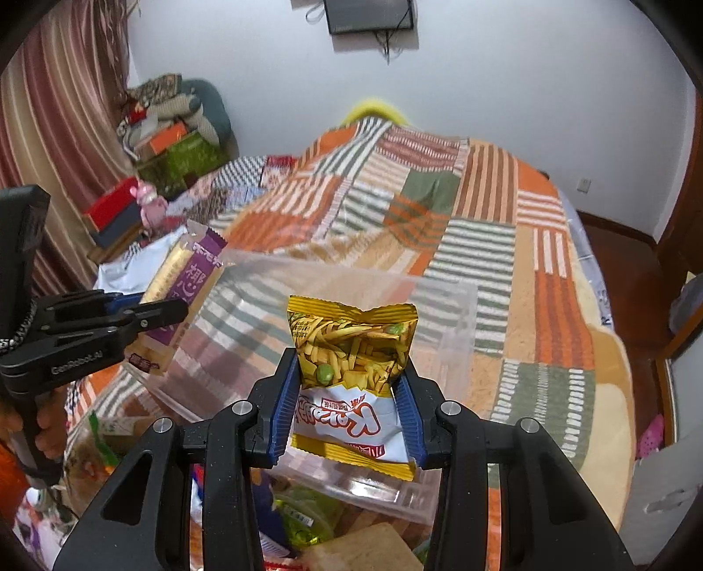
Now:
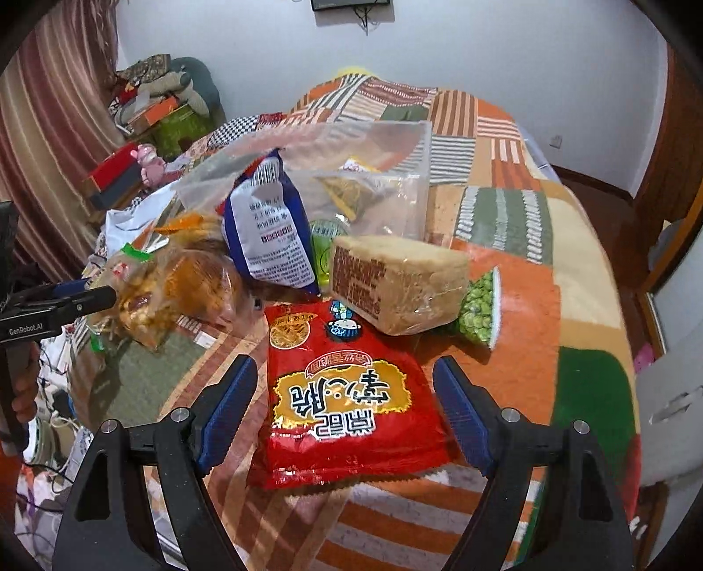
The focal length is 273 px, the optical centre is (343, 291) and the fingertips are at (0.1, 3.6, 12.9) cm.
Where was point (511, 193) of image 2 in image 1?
[556, 373]
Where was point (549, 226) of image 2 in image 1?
[589, 425]
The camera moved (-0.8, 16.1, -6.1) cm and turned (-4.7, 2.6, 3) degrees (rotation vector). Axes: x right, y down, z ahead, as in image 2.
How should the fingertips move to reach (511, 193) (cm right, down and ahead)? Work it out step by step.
Same point in image 1: (556, 373)
Lens distortion: too large to triangulate
Depth by eye ≈ 24.9 cm
Right of the camera ≈ 18.9 cm
Down from the camera ≈ -11.0 cm
From the fingertips = (right, down, depth) - fingertips = (18.9, -11.0, 24.9) - (0.1, 3.6, 12.9) = (18.8, -14.6, 12.0) cm
If I closed now, would that point be between the fingertips? no
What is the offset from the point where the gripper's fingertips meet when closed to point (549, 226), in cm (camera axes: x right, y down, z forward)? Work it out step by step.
Same point in image 1: (589, 425)
Lens distortion: too large to triangulate
Depth by eye ≈ 20.6 cm
Right of the camera ≈ 20.3 cm
Down from the camera ≈ -6.4 cm
From the fingertips = (right, down, depth) - fingertips = (20.3, -6.4, 20.6) - (0.1, 3.6, 12.9) = (20.2, -10.0, 7.7) cm
If I closed now, would that point be between the fingertips? no
